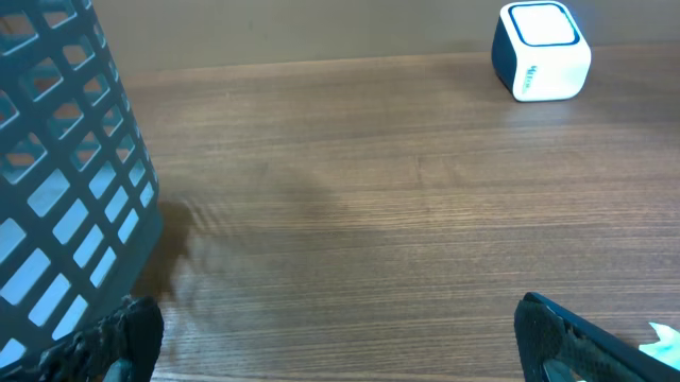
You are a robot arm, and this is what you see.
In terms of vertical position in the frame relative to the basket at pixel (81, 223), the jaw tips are further down.
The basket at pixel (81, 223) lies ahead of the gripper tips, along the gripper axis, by 4.1 inches.
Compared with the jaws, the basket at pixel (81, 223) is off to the left.
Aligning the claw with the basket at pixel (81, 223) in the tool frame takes 6.1 inches to the left and 1.4 inches down.
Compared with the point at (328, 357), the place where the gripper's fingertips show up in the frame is higher.
